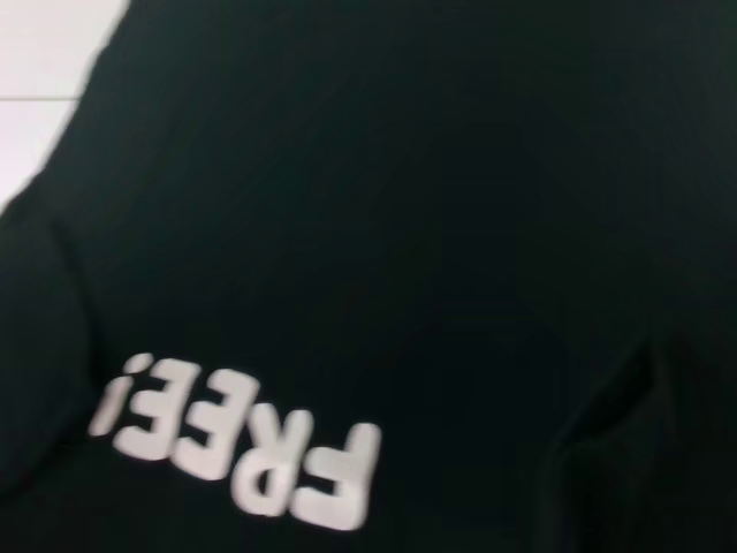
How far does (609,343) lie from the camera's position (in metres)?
0.29

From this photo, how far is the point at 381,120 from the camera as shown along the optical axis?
1.330 ft

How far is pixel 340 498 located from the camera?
0.31 meters

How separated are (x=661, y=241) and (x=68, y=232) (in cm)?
37.6

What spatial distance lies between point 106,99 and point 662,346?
1.433 ft

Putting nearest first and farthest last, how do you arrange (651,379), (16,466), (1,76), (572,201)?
1. (651,379)
2. (572,201)
3. (16,466)
4. (1,76)

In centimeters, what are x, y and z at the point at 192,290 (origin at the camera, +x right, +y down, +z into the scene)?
(-10.6, 0.8, 40.7)

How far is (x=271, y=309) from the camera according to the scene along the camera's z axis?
14.81 inches

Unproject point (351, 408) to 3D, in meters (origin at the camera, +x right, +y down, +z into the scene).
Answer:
(-0.011, 0.061, 0.328)

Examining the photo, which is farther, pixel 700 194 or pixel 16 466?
pixel 16 466

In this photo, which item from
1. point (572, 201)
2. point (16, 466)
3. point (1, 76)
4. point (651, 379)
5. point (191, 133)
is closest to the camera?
point (651, 379)

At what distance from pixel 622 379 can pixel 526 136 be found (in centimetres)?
13.7

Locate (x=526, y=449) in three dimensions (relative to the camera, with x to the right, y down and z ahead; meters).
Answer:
(0.061, 0.070, 0.285)

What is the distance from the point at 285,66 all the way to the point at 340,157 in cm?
9.9

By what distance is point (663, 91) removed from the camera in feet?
1.10

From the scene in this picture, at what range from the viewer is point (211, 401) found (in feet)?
1.20

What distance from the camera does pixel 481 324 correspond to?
0.32 meters

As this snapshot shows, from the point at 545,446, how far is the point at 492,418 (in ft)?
0.08

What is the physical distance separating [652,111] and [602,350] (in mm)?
122

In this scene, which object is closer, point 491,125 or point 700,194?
point 700,194

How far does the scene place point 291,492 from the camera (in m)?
0.32

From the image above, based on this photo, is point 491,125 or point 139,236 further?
point 139,236

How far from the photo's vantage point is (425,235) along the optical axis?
14.00 inches
